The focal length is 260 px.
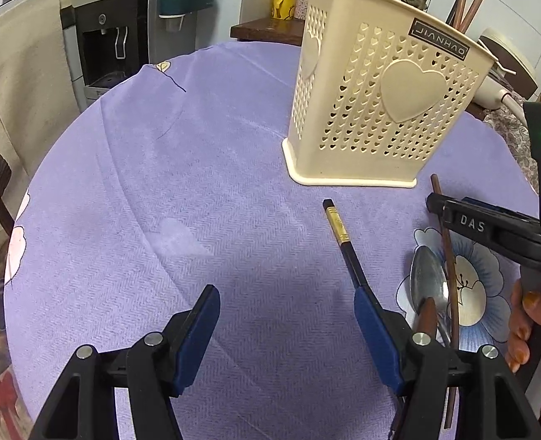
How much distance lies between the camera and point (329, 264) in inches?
6.46

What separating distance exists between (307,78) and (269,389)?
7.57 inches

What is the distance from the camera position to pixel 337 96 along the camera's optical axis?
0.470 feet

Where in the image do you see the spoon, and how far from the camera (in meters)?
(427, 282), 0.147 meters

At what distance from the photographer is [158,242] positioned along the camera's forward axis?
0.521ft

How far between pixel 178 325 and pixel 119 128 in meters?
0.24

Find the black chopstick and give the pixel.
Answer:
[344, 239]

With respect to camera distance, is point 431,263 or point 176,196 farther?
point 176,196

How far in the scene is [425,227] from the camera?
19.4cm

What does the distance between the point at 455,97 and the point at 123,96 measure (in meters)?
0.36

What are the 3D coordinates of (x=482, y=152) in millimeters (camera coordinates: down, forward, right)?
(-113, 301, 347)

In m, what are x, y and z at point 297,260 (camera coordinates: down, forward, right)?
(0.026, 0.164, 0.017)

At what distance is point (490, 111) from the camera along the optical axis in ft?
1.62

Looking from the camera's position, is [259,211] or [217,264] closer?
[217,264]

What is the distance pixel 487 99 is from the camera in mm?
461

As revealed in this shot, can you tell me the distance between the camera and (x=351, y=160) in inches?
7.60

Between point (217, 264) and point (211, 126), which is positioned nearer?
point (217, 264)

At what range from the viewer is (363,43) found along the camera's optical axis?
0.361 feet

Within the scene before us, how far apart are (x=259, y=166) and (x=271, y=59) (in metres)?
0.27
